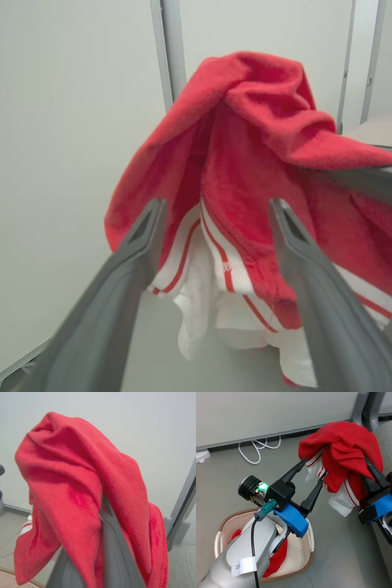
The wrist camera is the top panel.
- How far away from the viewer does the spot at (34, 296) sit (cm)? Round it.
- 58 centimetres
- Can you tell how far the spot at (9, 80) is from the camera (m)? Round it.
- 0.45 metres
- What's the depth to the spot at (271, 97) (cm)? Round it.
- 12 centimetres
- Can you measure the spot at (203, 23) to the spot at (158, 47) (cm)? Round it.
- 15 centimetres
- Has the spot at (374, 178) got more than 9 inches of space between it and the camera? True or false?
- False
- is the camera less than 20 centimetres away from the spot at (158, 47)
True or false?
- False
